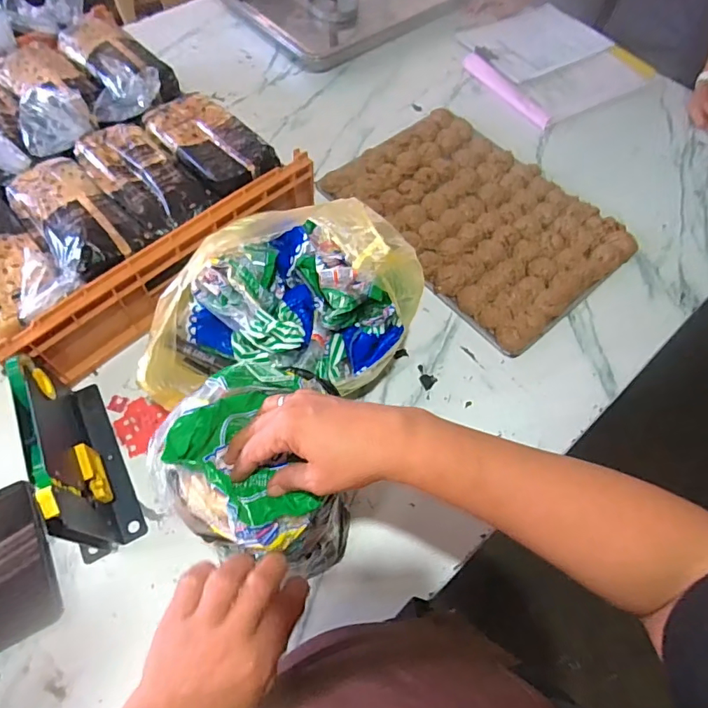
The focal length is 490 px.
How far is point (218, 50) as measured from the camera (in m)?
1.068

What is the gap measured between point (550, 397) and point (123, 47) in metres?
0.870

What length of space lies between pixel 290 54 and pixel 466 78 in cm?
37.7

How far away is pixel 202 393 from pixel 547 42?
45.92 inches

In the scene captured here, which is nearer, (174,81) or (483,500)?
(483,500)

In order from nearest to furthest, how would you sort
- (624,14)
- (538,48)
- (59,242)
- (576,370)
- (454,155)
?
(59,242) < (576,370) < (454,155) < (538,48) < (624,14)

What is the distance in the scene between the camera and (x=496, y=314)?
71.8 cm

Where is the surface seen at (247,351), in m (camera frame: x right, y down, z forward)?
(-0.128, -0.003, 0.590)

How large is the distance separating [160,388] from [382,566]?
31.9 centimetres

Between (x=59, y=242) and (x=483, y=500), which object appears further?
(x=59, y=242)

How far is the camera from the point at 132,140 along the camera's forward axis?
2.391ft

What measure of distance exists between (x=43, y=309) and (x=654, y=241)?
894 millimetres

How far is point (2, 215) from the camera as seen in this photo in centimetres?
66.1

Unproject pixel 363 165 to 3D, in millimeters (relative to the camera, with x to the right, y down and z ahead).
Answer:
(17, -331, 861)

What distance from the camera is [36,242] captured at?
63.5cm

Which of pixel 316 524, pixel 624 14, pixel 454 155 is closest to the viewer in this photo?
pixel 316 524

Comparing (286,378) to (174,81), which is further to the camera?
(174,81)

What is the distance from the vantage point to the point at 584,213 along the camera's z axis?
0.818 m

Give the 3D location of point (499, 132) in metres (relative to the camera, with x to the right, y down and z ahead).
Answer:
(0.284, -0.432, 0.951)

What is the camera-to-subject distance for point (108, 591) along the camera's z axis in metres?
0.546

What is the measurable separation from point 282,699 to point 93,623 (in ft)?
1.133

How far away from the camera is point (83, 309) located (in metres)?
0.597

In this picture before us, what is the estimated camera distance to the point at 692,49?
3.595 ft
